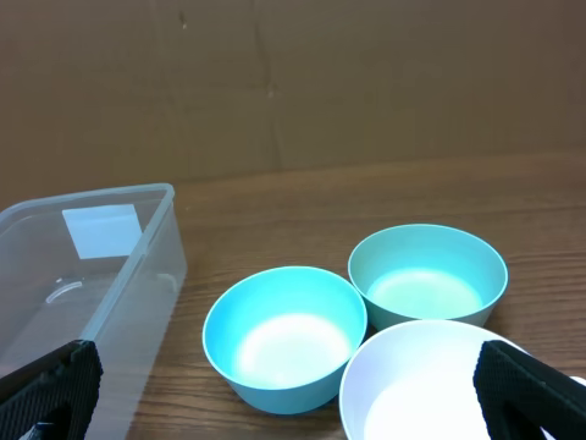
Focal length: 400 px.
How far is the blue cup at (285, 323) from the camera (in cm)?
31.7
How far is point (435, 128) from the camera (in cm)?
57.6
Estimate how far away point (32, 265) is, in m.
0.42
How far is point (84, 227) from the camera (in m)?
0.43
